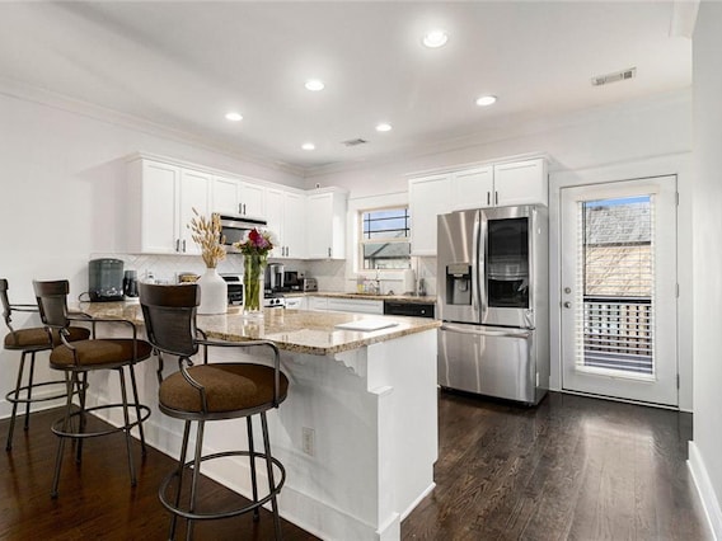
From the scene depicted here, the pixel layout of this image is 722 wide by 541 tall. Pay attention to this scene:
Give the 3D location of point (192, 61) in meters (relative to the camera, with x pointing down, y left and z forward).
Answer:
(-1.57, 1.26, 2.96)

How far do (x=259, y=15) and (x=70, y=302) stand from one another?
2.92m

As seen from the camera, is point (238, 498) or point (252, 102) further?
point (252, 102)

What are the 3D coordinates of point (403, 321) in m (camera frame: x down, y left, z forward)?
(0.28, -0.23, 2.19)

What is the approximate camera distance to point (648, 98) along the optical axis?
372 centimetres

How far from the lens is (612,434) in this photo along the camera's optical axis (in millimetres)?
3066

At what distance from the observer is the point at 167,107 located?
150 inches

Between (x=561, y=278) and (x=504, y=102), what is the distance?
5.96 ft

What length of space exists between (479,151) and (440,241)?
4.17 ft

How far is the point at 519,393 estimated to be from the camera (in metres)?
3.69

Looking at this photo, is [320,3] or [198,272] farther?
[198,272]

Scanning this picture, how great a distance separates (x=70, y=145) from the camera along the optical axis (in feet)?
11.8

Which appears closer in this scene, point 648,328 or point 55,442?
point 55,442

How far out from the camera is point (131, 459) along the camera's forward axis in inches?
87.6

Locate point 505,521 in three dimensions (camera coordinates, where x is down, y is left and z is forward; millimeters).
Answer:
(1211, -692, 1968)

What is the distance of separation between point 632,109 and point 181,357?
14.2ft

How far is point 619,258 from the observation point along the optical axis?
3.87m

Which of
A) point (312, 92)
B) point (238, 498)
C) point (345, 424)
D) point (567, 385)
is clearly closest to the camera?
point (345, 424)

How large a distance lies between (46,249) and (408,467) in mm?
3566

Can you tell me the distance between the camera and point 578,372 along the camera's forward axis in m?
4.04

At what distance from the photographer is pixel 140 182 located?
12.6 ft

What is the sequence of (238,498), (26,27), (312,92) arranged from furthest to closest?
1. (312,92)
2. (26,27)
3. (238,498)

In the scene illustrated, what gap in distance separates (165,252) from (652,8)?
4.28 metres
